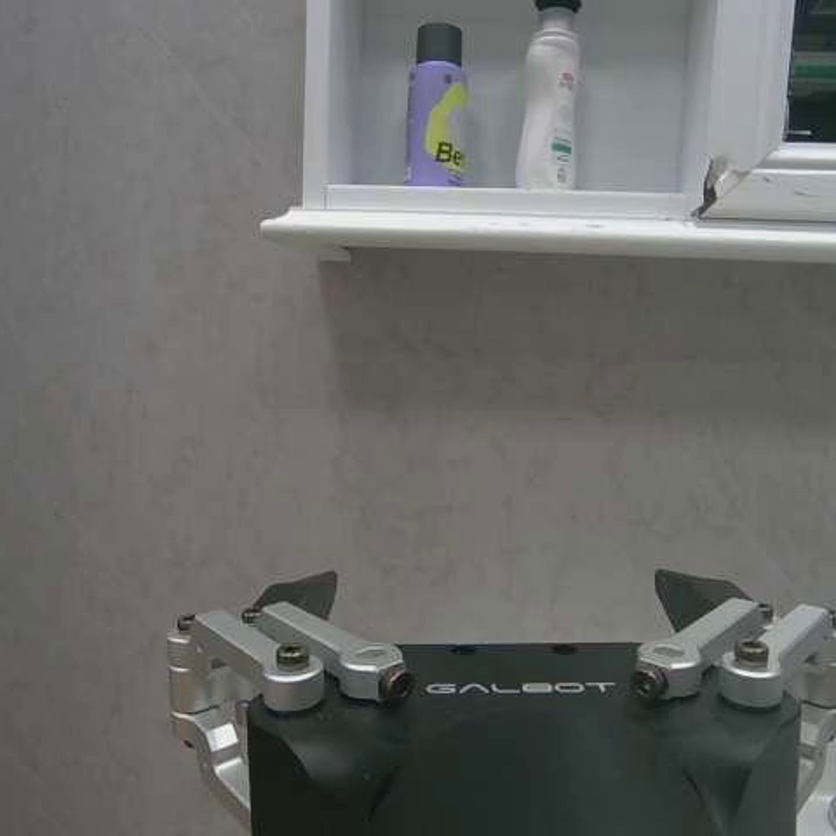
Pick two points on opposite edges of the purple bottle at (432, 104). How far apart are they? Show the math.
Actual size ≈ 4.3 cm
Endpoints: (410, 104), (465, 104)
Size in pixels = 465 - 410 = 55 px
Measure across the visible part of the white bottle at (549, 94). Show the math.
Actual size ≈ 3.6 cm
Endpoints: (527, 93), (576, 96)
Size in pixels = √((576 - 527)² + (96 - 93)²) = 49 px
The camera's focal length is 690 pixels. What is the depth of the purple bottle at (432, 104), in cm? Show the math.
Depth = focal length × actual size / size in pixels = 690 × 4.3 / 55 = 53.9 cm
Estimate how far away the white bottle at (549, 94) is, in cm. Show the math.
Depth = focal length × actual size / size in pixels = 690 × 3.6 / 49 = 50.7 cm
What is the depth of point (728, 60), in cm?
45.2
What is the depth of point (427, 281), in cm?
59.0
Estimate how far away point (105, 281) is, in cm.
61.6
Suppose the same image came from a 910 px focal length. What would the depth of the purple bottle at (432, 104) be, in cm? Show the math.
Depth = focal length × actual size / size in pixels = 910 × 4.3 / 55 = 71.1 cm
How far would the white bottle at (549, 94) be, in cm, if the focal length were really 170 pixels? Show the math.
Depth = focal length × actual size / size in pixels = 170 × 3.6 / 49 = 12.5 cm
